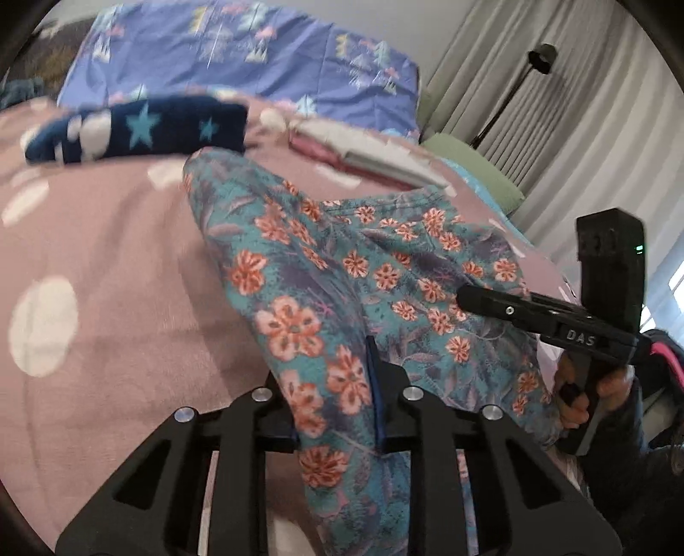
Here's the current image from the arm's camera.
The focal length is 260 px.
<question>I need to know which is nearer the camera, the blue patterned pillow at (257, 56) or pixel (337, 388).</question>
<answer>pixel (337, 388)</answer>
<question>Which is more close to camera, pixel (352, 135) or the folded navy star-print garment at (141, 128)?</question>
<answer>the folded navy star-print garment at (141, 128)</answer>
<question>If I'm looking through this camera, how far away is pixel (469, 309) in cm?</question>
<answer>approximately 15.2 cm</answer>
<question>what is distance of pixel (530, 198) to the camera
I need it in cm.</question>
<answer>approximately 94.1 cm</answer>
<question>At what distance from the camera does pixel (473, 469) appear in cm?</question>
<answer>approximately 5.4 cm</answer>
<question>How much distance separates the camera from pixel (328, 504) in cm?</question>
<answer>approximately 6.6 cm</answer>
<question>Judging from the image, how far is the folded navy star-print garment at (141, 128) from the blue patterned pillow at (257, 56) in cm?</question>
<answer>approximately 72.9 cm</answer>
